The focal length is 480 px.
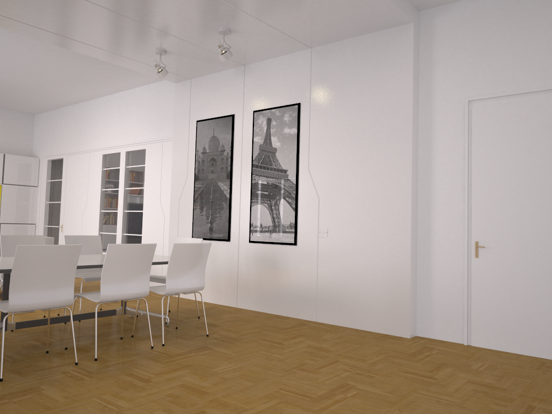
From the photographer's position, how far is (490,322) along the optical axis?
4.55m

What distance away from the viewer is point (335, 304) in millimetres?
5473

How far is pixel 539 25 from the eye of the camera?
4.48 m

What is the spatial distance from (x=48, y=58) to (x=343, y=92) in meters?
4.52

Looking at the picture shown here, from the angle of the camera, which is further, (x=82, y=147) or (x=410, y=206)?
(x=82, y=147)

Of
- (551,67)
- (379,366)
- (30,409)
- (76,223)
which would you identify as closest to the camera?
(30,409)

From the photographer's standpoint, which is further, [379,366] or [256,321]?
[256,321]

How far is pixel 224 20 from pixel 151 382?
3732mm

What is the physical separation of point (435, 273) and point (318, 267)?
53.1 inches

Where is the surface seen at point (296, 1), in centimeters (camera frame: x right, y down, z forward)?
(20, -193, 471)

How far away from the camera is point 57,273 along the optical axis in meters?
3.56

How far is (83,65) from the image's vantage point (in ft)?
24.2

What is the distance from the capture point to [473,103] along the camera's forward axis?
4.81 metres

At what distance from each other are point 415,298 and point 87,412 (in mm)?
3413

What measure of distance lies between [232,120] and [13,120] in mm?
6565

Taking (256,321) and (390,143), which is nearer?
(390,143)

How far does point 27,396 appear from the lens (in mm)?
2989

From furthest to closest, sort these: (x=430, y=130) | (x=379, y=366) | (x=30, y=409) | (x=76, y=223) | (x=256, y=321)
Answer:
(x=76, y=223)
(x=256, y=321)
(x=430, y=130)
(x=379, y=366)
(x=30, y=409)

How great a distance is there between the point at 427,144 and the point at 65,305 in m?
3.79

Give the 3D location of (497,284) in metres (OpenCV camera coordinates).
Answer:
(2.10, 0.83, 4.54)

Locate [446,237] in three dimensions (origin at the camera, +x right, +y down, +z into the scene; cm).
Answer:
(174, 42, 490)

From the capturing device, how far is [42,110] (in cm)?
1054

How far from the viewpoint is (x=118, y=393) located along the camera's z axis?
3092 mm
